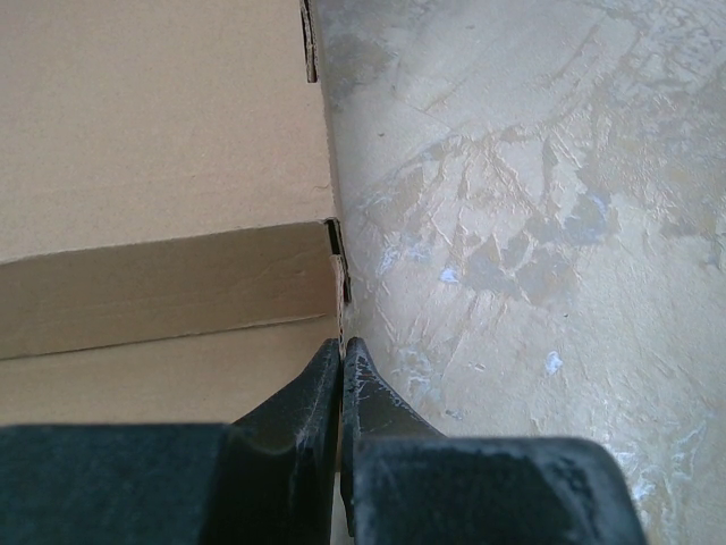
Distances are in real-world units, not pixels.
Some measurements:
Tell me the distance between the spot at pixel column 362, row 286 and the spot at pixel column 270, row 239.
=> about 64 mm
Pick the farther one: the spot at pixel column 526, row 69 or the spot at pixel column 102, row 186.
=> the spot at pixel column 526, row 69
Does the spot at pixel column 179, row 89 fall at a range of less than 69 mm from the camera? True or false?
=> false
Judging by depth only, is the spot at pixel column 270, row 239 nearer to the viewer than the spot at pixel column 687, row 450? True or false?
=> true
